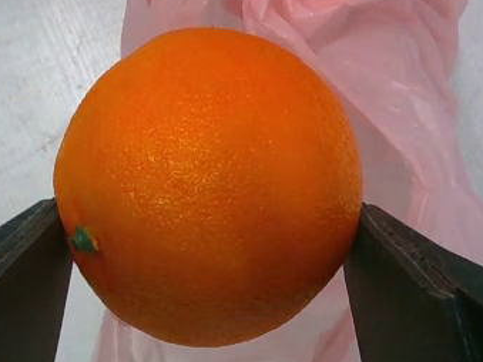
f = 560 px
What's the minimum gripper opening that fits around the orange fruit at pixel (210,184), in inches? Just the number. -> 2.7
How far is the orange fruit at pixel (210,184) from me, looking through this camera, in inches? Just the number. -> 4.3
